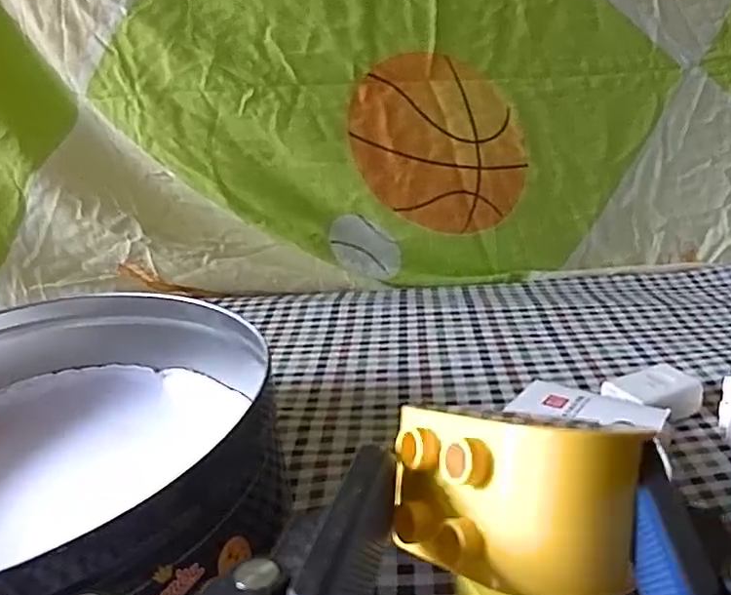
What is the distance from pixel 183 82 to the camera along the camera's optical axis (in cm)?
45.7

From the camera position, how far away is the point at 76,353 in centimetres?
35.9

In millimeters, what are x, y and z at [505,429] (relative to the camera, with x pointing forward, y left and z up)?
(99, -24, -23)

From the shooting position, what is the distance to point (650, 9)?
0.444 meters

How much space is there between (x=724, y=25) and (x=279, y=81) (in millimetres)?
411

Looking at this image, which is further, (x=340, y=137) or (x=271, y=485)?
(x=340, y=137)

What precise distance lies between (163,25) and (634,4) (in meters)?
0.403

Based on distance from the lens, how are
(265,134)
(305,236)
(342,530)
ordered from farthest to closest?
(305,236)
(265,134)
(342,530)

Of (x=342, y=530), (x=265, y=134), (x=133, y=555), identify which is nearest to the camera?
(x=342, y=530)

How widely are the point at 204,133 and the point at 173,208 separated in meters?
0.073

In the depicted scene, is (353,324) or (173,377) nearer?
(173,377)

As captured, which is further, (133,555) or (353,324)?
(353,324)

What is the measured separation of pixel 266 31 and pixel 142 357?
267 mm

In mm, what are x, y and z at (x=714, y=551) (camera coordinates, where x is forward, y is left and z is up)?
(72, -51, -39)

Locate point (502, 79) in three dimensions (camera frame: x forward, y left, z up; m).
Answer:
(0.465, -0.108, 0.183)

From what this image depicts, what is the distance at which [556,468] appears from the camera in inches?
3.64

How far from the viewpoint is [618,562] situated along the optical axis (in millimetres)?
90

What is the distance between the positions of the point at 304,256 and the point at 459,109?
186mm

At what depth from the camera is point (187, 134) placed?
0.479 meters

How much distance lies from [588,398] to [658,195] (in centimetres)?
32.3

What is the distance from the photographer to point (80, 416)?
0.327 m

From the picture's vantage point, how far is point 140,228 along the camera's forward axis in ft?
1.680

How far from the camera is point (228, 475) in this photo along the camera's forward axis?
188mm
